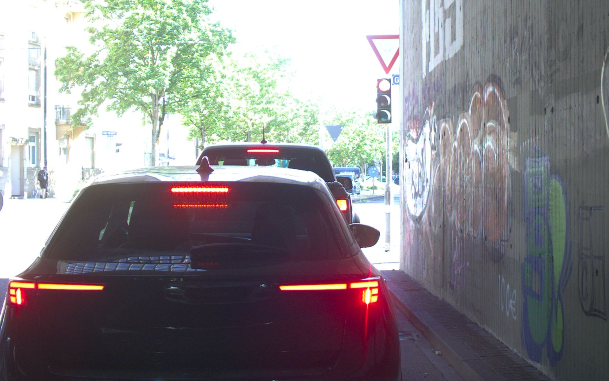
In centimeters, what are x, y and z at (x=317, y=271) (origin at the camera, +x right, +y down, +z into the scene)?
(6, 35, 446)

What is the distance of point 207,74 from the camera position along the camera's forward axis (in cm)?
5596

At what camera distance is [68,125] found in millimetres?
61901

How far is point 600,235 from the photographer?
254 inches

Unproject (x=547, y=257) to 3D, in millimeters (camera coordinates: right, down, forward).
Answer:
(1727, 491, 7655)

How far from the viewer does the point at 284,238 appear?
177 inches

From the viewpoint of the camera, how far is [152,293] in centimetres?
425

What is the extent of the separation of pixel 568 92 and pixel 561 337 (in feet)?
5.39

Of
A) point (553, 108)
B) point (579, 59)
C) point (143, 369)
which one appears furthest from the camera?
point (553, 108)

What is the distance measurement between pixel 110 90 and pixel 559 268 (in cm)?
5019

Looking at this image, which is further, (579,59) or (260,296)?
(579,59)

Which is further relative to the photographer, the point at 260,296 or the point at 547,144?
the point at 547,144

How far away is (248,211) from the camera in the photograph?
189 inches

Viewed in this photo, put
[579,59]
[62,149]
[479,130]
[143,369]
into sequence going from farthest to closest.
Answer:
[62,149]
[479,130]
[579,59]
[143,369]

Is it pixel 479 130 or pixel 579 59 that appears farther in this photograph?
pixel 479 130

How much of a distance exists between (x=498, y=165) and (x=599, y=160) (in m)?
2.95

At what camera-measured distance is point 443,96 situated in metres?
12.6

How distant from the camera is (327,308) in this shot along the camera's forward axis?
4355mm

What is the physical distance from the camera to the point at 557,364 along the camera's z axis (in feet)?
24.2

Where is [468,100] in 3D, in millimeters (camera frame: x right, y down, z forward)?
(1670, -862, 10974)

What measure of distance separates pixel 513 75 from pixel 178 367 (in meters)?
5.20

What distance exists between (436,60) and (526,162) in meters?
5.00

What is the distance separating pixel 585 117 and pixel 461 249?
15.8ft
